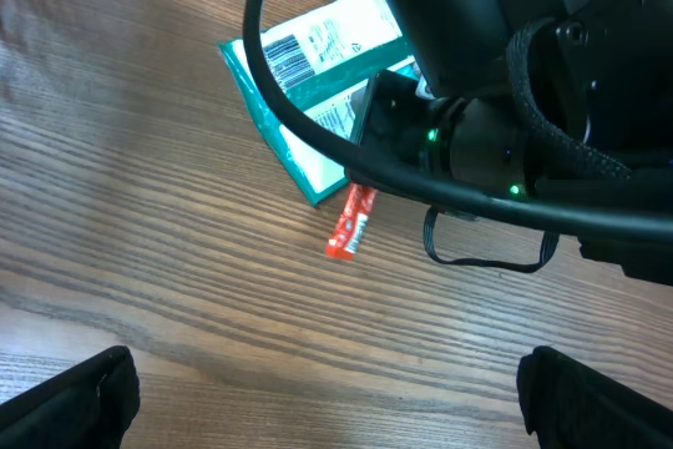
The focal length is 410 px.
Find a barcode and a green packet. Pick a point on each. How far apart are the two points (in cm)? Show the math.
Barcode: pixel (287, 60), depth ≈ 31.1 cm
Green packet: pixel (330, 48), depth ≈ 32.2 cm
Offset in the image plane ≈ 3.6 cm
Depth offset = 32.2 - 31.1 = 1.1 cm
Straight-line distance = √(offset in the image plane² + depth offset²) = √(3.6² + 1.1²) = 3.8 cm
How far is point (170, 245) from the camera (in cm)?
29.7
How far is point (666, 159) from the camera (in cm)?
9.7
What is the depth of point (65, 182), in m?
0.281
